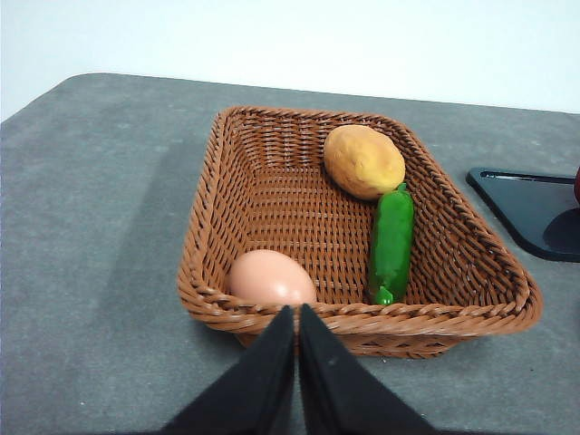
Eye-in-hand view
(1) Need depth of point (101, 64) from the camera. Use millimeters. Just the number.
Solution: 658
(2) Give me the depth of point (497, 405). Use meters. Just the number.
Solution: 0.237
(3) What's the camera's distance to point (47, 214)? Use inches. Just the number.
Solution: 13.6
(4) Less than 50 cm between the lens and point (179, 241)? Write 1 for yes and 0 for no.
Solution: 1
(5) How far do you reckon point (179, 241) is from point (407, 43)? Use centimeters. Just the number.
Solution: 53.3
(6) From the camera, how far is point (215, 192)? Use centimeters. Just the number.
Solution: 28.0
